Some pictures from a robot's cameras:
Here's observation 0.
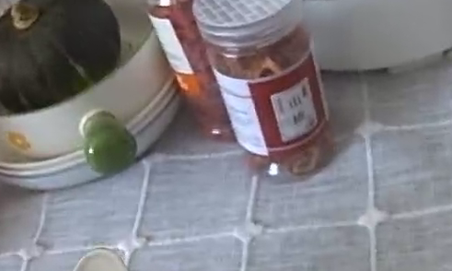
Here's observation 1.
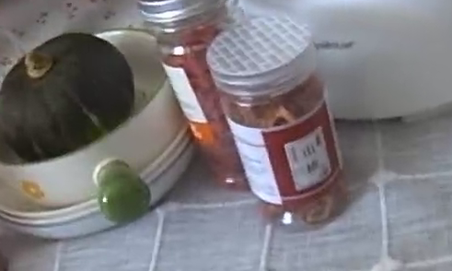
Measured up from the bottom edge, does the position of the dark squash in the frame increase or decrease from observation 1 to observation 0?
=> increase
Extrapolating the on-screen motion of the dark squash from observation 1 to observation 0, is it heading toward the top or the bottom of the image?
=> the top
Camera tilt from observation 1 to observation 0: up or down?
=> down
